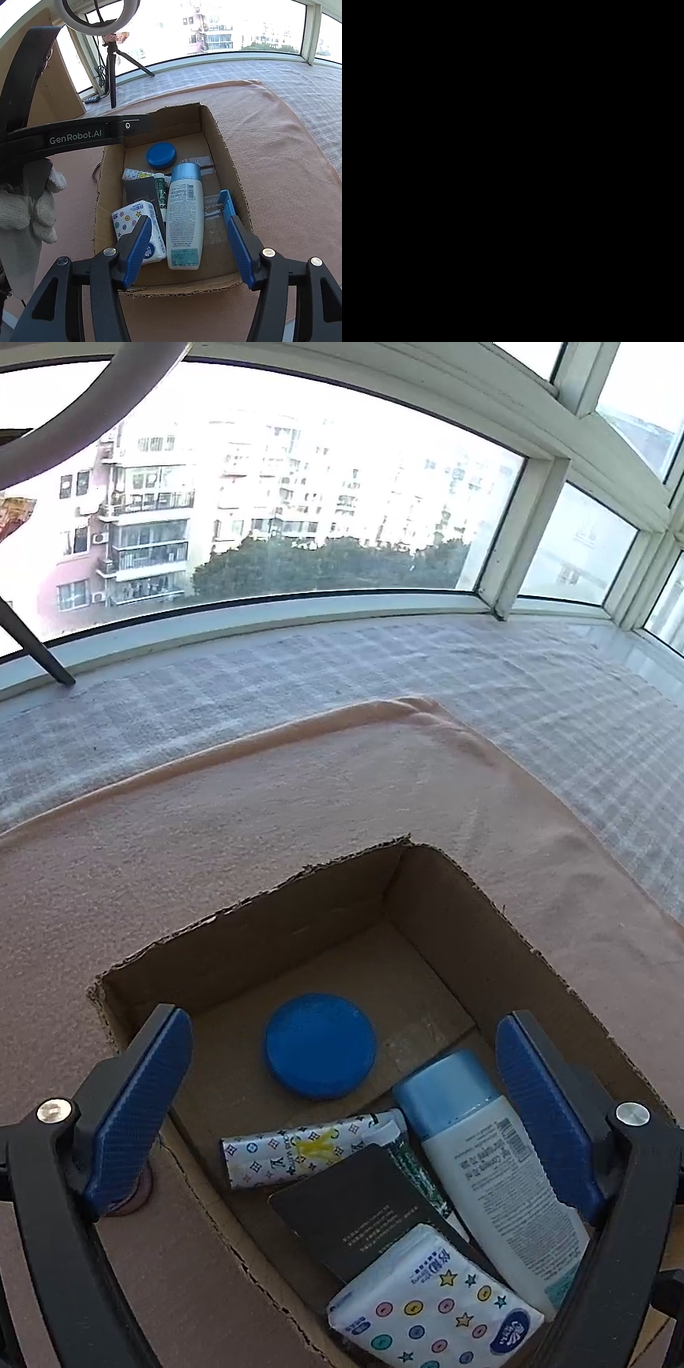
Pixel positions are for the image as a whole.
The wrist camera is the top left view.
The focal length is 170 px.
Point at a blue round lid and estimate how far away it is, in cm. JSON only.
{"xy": [162, 156], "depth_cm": 26.7}
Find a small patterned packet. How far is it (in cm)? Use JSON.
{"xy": [134, 174], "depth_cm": 25.8}
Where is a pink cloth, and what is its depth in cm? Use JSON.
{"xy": [283, 155], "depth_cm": 26.6}
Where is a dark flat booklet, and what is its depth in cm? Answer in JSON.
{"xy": [140, 189], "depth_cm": 23.4}
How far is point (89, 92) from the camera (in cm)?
48.9
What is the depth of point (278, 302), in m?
0.04
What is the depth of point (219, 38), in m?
0.47
